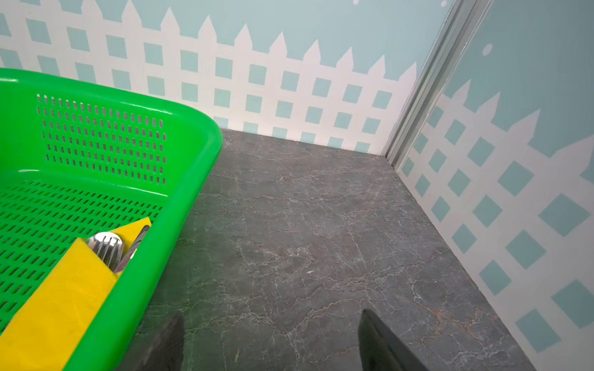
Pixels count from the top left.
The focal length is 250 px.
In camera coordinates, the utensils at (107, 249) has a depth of 18.6 cm.
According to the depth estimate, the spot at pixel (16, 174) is 22.7 cm from the camera.
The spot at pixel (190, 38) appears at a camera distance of 39.1 cm.
